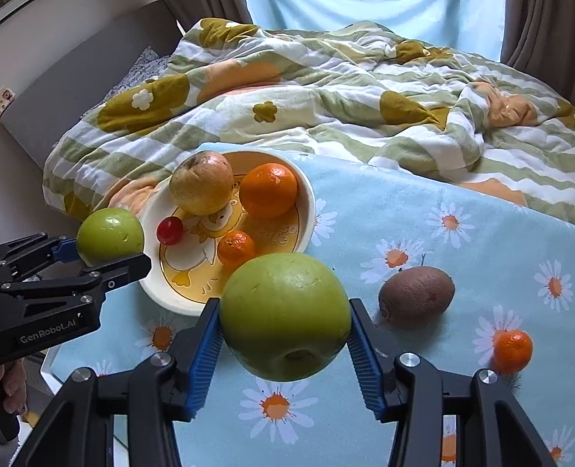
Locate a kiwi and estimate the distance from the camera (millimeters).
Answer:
(415, 295), 192 millimeters

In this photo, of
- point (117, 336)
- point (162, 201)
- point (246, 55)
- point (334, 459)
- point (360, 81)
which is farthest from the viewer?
point (246, 55)

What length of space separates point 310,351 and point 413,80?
35.69 inches

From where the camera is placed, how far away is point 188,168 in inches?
11.17

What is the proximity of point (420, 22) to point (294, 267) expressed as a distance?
4.794ft

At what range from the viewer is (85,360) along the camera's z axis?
0.24 m

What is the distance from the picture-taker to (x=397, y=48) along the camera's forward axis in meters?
0.81

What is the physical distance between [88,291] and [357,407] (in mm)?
208

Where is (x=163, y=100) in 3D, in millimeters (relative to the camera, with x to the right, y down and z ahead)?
(-393, -425, 756)

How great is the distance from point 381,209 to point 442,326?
0.441 ft

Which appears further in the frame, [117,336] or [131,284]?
[131,284]

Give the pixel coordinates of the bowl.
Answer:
(308, 197)

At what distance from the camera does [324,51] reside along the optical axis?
0.76 metres

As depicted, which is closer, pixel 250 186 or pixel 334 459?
pixel 334 459

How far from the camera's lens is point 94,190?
709 mm

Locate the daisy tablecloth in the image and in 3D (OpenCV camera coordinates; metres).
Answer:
(486,243), at (0.204, 0.010, 0.233)

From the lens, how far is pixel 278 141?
25.72 inches

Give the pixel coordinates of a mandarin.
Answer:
(511, 350)

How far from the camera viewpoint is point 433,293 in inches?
7.48

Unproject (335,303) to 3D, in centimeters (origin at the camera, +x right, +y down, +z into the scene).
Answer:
(1.8, 2.6, 9.9)

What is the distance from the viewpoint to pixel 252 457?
0.573ft
